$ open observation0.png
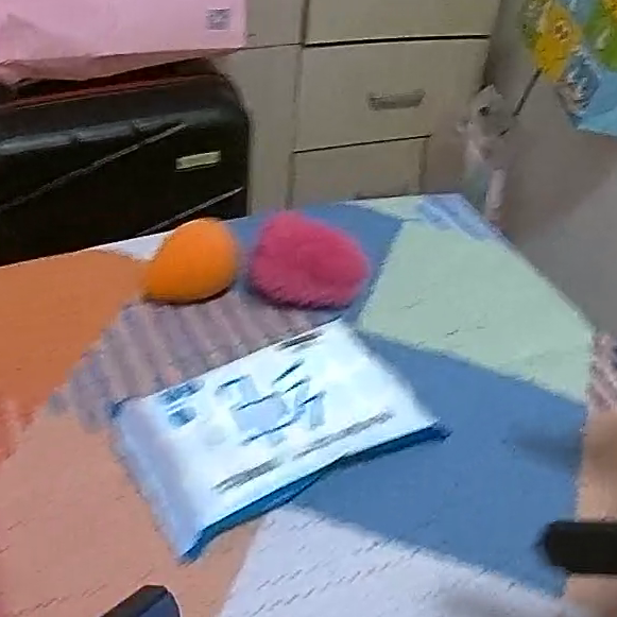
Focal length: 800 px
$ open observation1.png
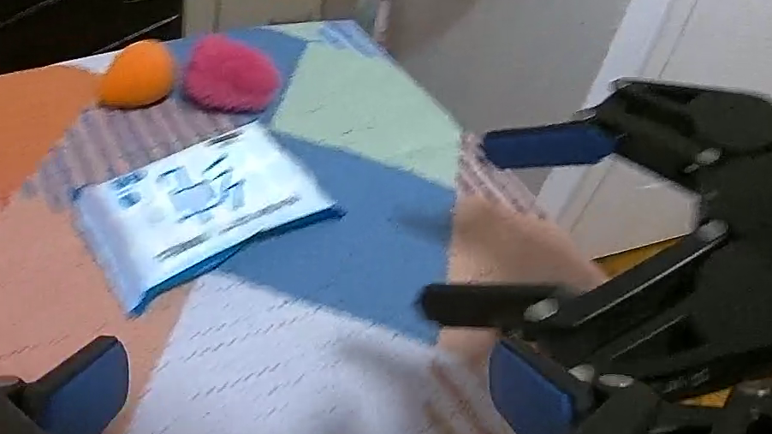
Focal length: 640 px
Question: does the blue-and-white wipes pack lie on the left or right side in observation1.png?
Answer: left

